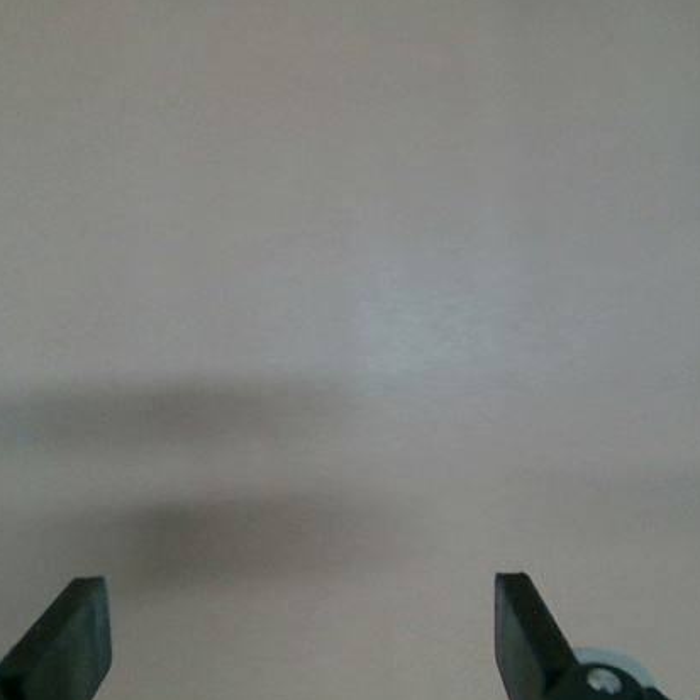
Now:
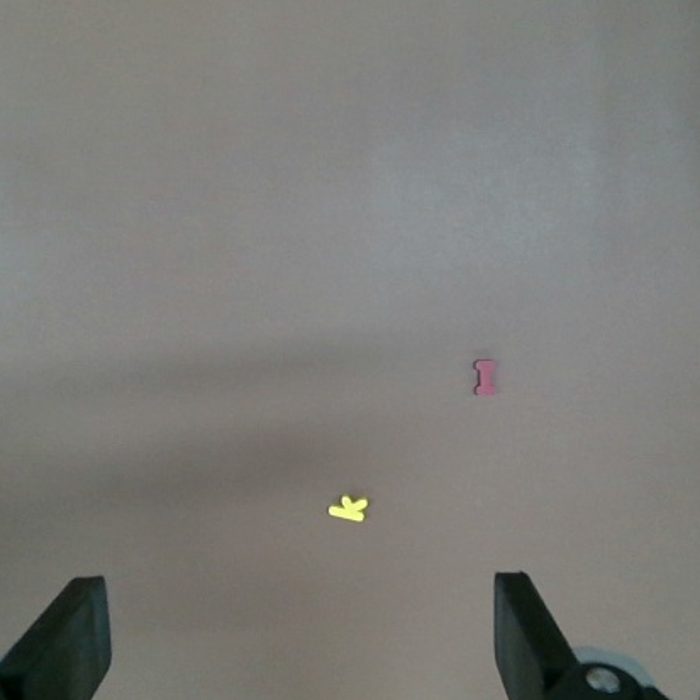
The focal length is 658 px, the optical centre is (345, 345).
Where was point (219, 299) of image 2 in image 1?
hidden
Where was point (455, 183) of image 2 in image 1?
[505, 423]
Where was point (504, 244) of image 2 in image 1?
[583, 528]
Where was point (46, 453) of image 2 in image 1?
out of view
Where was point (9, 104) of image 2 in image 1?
out of view
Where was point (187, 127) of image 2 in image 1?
[49, 302]
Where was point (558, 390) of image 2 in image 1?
out of view
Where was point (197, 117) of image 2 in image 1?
[69, 286]
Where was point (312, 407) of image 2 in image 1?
out of view
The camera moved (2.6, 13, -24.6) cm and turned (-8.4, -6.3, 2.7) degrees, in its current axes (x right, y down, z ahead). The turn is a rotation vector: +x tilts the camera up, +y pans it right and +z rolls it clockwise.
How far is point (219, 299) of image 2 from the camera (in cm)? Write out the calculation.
Same point in image 1: hidden, so can't triangulate
Depth ~ 60.7 cm
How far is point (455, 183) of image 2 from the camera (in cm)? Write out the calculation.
Same point in image 1: (505, 423)
Lens distortion: small
Without the rotation = (505, 423) rotated by (8.4, 6.3, -2.7) degrees = (584, 318)
Shift in y = 318 - 183 = 135 px
Pixels from centre = 318 - 345 = -27 px
Depth = (focal length * move down - pixels from centre * move ahead) / shift = (658 * 13 - (-27) * (-24.6)) / 135 = (8554 - 664.2) / 135 = 7889.8 / 135 = 58.4 cm
